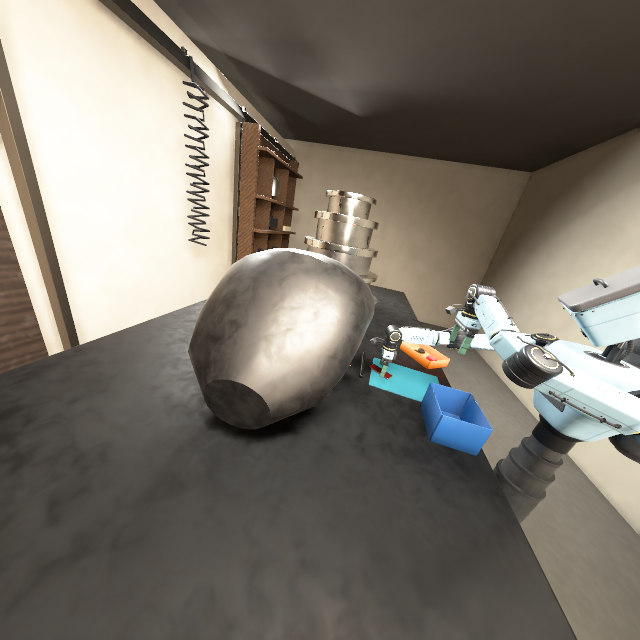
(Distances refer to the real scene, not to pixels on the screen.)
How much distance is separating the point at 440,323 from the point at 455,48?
3.921 metres

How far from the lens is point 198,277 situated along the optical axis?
264.0cm

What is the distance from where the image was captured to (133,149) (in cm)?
166.5

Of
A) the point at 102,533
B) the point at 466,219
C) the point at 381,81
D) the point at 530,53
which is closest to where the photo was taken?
the point at 102,533

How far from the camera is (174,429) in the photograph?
701mm

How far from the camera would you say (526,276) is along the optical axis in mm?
3064

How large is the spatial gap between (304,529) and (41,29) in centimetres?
246.8

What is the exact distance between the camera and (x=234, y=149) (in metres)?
2.683

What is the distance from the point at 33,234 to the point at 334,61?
2634mm

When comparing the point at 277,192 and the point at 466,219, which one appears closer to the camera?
the point at 277,192

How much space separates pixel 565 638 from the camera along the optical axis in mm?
445

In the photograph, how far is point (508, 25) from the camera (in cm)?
142.4

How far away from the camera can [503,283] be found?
11.589 ft

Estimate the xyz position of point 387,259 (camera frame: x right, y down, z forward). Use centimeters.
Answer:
(133.7, -119.8, 446.4)

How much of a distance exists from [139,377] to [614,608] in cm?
244.4

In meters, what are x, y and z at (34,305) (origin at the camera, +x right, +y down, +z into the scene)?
(-1.730, -0.088, 1.366)

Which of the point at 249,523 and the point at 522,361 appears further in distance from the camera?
the point at 522,361

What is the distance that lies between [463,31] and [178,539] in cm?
291.2

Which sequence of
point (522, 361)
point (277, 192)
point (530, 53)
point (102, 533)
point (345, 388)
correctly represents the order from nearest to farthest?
point (102, 533)
point (522, 361)
point (345, 388)
point (530, 53)
point (277, 192)

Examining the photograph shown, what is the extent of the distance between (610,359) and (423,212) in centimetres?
405.6

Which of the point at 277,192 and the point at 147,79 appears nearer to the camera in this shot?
the point at 147,79

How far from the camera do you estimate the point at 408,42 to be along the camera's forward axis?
5.518ft

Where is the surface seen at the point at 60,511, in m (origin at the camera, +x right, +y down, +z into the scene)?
(-0.556, 0.410, 0.483)
